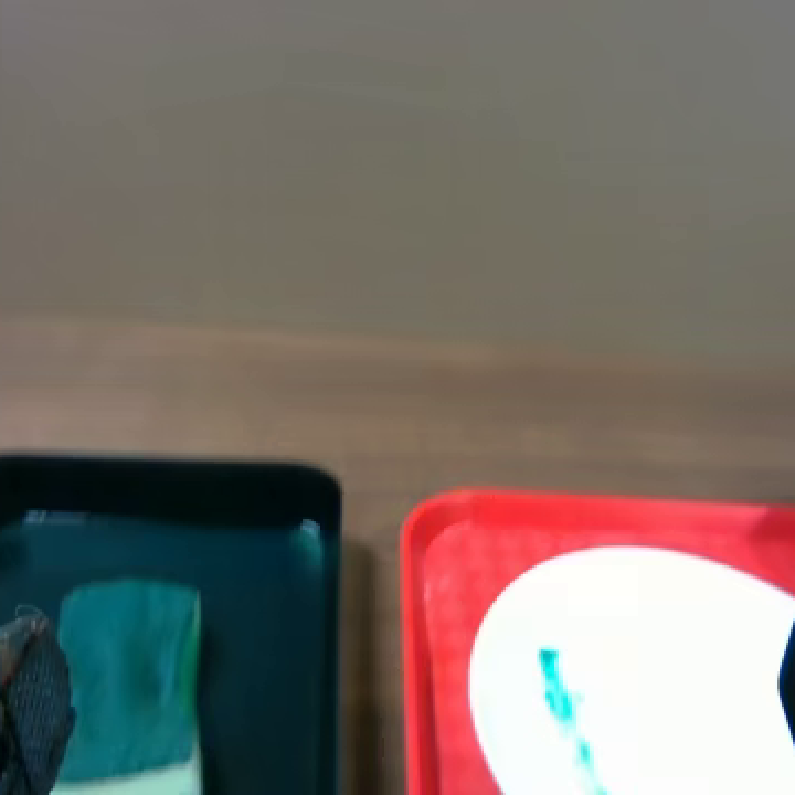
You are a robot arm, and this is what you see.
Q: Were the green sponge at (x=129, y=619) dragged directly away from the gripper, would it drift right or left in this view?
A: left
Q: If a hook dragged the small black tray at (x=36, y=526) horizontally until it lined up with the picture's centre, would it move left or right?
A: right
